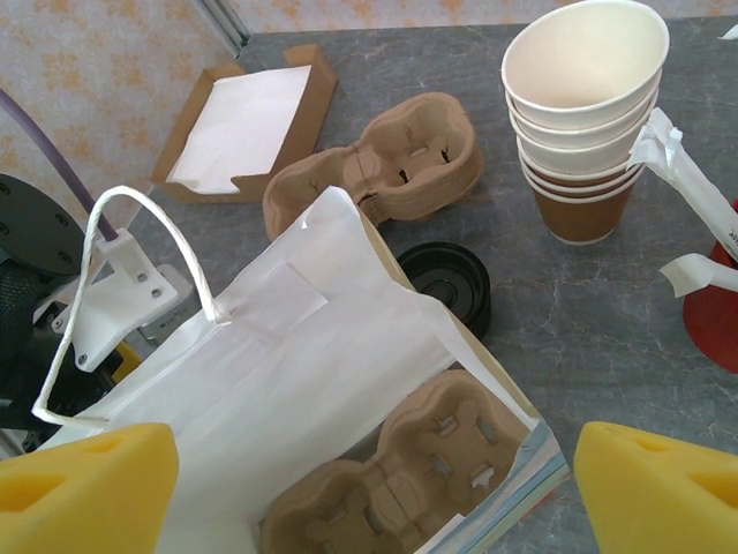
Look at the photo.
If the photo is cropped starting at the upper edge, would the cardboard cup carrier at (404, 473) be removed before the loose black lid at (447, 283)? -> no
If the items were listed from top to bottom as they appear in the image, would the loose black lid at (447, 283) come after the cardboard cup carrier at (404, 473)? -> no
